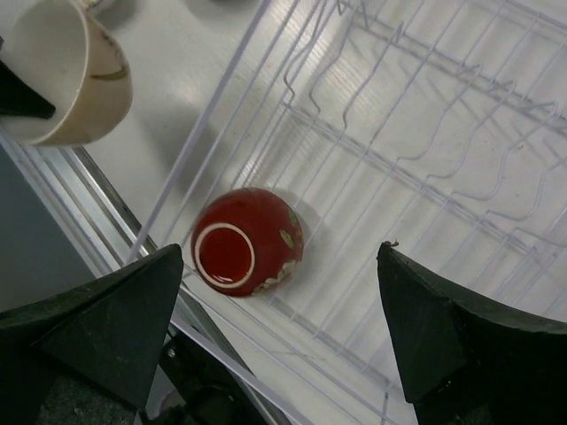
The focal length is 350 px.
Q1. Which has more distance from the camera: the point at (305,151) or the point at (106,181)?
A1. The point at (106,181).

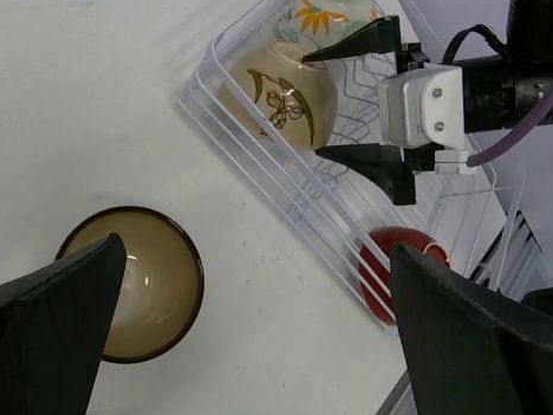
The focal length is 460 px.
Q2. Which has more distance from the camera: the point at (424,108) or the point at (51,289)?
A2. The point at (424,108).

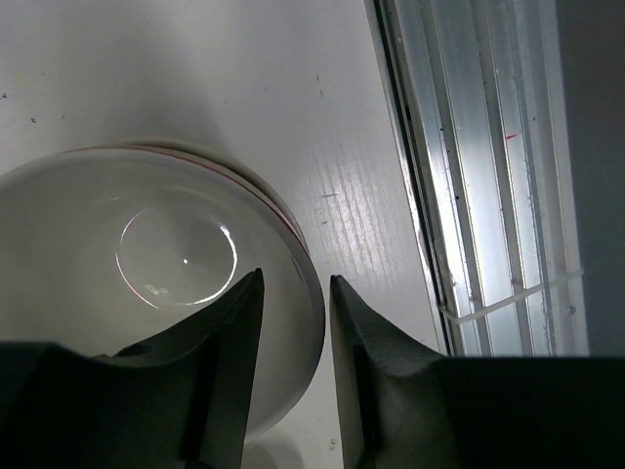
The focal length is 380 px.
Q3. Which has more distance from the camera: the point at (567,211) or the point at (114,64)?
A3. The point at (567,211).

